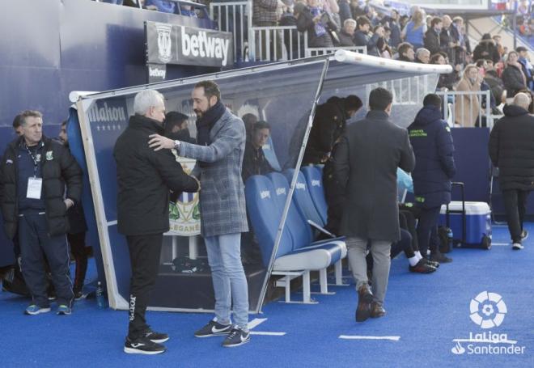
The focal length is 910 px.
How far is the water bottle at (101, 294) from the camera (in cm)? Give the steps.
Edges: (97, 281), (103, 308)
Actual size ≈ 24.0 cm
Size in pixels = sqrt((103 - 97)^2 + (308 - 281)^2) = 28 px
Depth = focal length * actual size / size in pixels = 910 * 24.0 / 28 = 780.0 cm
